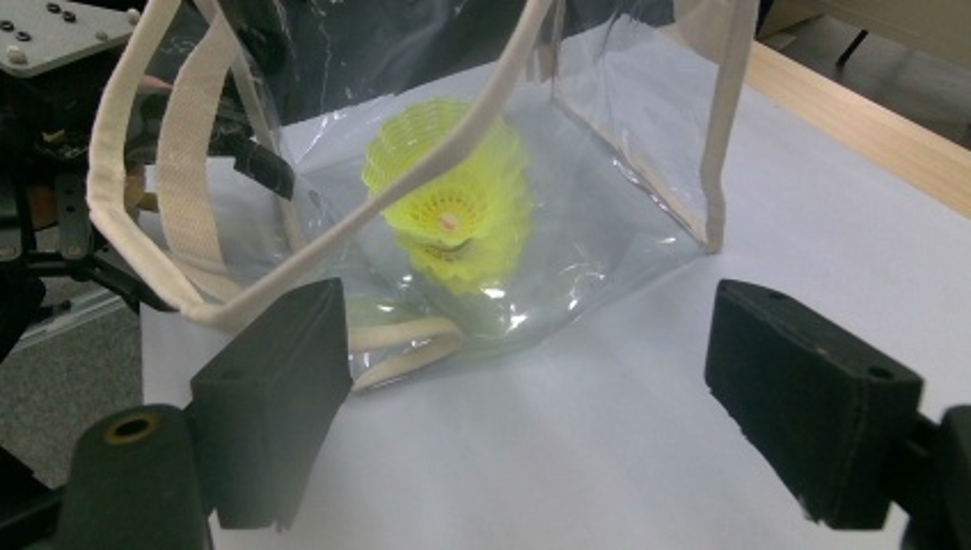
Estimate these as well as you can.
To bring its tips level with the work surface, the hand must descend 15.3cm.
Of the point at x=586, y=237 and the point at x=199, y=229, the point at x=586, y=237 is lower.
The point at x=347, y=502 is 0.0cm above the work surface.
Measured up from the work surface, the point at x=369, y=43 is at 8.2cm.
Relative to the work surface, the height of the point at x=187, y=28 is 15.2cm.
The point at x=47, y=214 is 10.2cm above the work surface.
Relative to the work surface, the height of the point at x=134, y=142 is 10.4cm.
